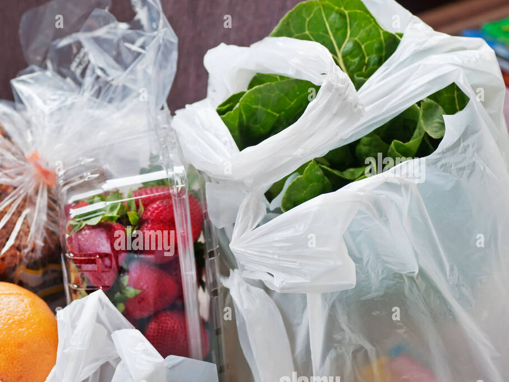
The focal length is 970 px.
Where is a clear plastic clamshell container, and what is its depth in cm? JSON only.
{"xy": [139, 237], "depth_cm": 62.4}
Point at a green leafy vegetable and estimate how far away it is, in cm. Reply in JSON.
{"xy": [374, 150], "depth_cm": 62.3}
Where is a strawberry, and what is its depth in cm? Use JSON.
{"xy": [164, 219], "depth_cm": 62.6}
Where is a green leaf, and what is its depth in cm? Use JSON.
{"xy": [267, 109], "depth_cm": 62.9}
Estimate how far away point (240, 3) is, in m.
0.808
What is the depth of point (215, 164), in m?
0.599
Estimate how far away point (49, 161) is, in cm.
72.9
